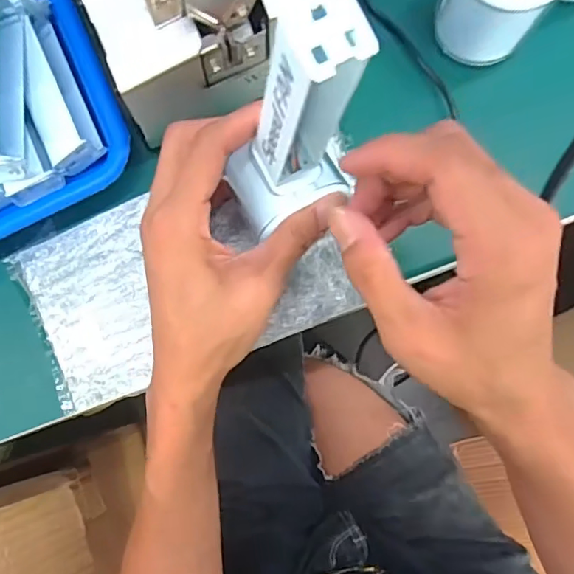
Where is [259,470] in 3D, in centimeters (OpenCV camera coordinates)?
(-2.6, 16.0, 43.9)

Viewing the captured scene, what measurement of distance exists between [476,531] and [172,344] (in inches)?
13.77

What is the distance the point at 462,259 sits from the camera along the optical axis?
23.6cm

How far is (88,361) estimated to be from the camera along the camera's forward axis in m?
0.34

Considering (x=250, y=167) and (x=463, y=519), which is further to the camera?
(x=463, y=519)

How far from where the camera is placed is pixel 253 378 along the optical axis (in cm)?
44.8

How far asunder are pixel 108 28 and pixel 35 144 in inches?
3.61

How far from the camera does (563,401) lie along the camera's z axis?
280 mm

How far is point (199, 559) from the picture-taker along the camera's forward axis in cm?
30.0

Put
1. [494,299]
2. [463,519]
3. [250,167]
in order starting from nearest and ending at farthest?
1. [494,299]
2. [250,167]
3. [463,519]

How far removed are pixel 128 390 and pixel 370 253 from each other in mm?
185

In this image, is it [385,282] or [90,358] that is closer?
[385,282]

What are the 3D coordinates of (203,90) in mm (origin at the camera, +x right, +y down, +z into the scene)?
(-52, -107, 324)

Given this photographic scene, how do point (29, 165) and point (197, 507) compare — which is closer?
point (197, 507)

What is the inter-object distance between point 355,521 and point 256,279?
0.30 metres

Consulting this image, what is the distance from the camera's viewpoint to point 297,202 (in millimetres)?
298

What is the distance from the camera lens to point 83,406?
0.34 m

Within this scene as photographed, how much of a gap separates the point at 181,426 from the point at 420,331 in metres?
0.14

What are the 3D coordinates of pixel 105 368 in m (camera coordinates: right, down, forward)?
(-0.123, 0.056, 0.336)

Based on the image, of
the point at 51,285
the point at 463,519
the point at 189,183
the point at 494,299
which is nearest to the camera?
the point at 494,299

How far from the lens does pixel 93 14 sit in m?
0.29

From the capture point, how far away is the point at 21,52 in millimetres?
334

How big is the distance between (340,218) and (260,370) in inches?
8.96
